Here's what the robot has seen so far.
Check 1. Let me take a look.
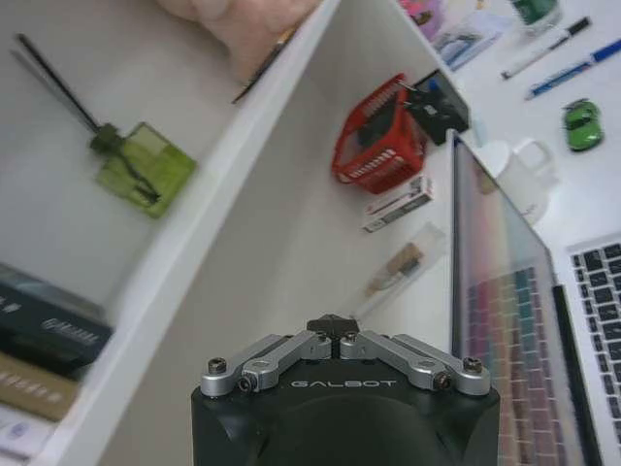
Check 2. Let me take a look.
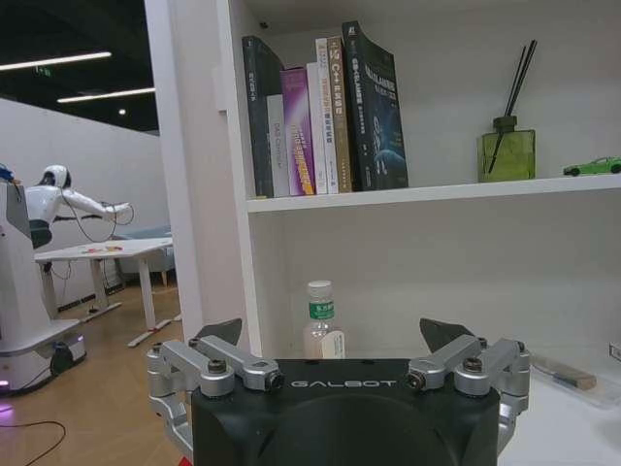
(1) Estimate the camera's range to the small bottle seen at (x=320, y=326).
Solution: 610 mm.
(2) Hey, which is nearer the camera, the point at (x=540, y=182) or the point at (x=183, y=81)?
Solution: The point at (x=540, y=182).
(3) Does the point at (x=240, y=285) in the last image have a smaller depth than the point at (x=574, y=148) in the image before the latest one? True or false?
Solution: False.
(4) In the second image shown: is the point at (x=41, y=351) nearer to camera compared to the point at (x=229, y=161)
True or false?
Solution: False.
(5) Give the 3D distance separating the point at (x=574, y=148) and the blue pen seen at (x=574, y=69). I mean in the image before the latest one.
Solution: 186 mm.
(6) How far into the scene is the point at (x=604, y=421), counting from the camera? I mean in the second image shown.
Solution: 531 mm.
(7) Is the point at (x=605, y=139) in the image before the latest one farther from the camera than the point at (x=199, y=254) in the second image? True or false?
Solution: False.
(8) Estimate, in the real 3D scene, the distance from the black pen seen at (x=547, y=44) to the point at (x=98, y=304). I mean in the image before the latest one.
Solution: 822 mm.
